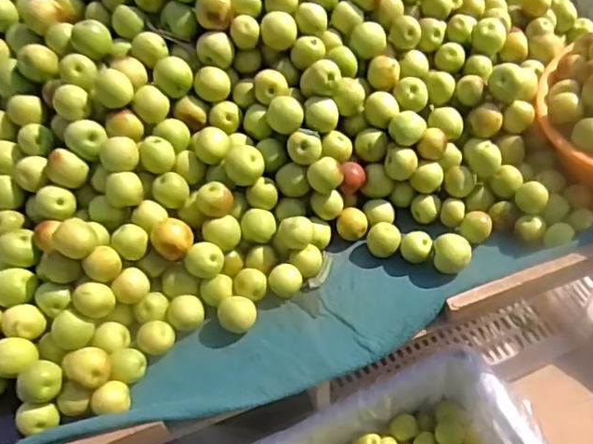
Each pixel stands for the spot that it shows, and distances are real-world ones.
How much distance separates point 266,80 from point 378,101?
0.412ft

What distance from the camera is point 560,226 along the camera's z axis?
614 millimetres

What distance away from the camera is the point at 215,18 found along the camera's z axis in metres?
0.66

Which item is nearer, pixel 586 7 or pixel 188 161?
pixel 188 161

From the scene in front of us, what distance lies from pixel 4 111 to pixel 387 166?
1.366 ft

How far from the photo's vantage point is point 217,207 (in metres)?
0.63

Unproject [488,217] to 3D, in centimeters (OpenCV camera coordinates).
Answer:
(21.9, -0.3, 63.4)

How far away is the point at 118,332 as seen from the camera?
1.993ft

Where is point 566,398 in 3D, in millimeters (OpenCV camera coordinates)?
(445, 290, 871)

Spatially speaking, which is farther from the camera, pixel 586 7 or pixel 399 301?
pixel 586 7

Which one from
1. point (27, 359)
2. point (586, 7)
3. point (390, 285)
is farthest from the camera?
point (586, 7)

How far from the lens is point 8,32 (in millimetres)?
700

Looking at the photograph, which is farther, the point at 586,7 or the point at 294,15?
the point at 586,7

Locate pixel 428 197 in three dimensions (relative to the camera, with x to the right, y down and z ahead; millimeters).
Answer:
(156, -26, 663)

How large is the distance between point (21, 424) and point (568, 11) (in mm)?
832

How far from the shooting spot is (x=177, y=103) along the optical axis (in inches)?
26.34

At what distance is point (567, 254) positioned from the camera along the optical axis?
0.59 m

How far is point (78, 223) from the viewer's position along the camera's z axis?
0.59 meters

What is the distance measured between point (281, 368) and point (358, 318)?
0.10 m

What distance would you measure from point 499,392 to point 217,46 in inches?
19.81

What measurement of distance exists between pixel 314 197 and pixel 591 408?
59.1 cm

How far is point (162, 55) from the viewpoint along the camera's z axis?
26.44 inches

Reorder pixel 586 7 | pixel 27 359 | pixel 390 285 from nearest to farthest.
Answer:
pixel 27 359
pixel 390 285
pixel 586 7
